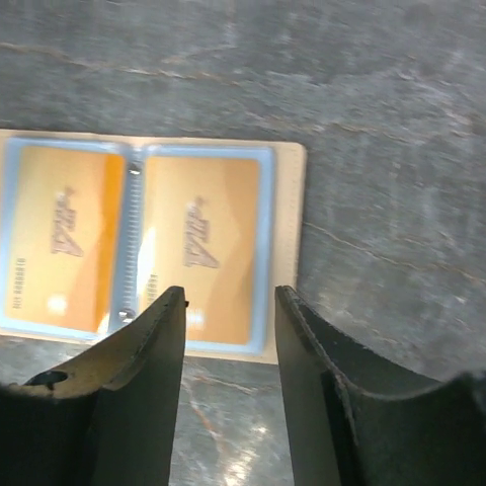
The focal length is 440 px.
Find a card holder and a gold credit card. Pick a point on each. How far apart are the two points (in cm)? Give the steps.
Card holder: pixel (117, 217), depth ≈ 20.9 cm
Gold credit card: pixel (70, 179), depth ≈ 21.0 cm
Offset in the image plane ≈ 2.9 cm
Depth offset = 21.0 - 20.9 = 0.1 cm
Straight-line distance = √(offset in the image plane² + depth offset²) = √(2.9² + 0.1²) = 2.9 cm
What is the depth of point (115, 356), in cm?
8.5
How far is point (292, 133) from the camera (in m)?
0.21
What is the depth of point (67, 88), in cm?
21.8
